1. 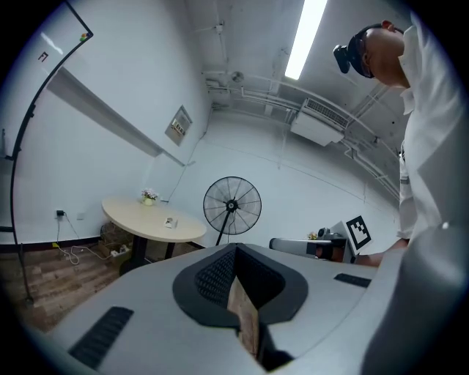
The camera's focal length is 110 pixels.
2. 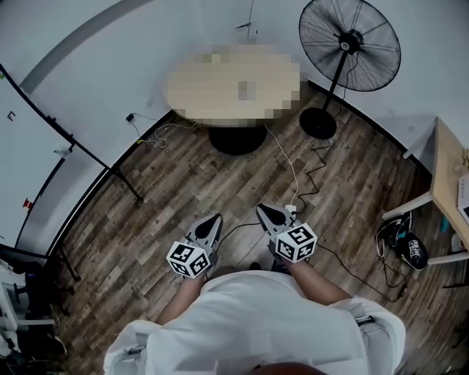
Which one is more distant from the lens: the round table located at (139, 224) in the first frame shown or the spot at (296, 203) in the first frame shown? The spot at (296, 203) in the first frame shown.
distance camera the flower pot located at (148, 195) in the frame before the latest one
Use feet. 3.3 ft.
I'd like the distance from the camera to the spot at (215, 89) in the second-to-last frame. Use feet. 6.0 ft.
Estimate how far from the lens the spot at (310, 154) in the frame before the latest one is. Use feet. 7.1 ft.
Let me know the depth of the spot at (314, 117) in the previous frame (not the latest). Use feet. 5.2 ft.
